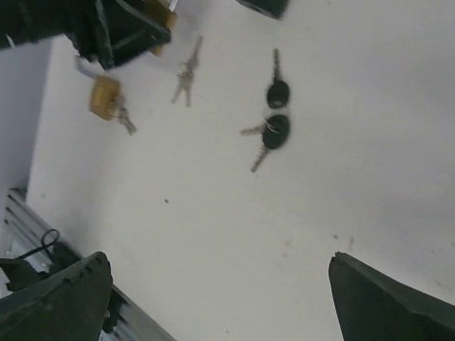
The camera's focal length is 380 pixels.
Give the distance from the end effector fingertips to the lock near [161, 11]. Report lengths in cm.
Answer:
35.5 cm.
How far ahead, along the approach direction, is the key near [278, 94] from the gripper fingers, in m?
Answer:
0.266 m.
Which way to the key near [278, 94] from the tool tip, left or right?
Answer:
Right.
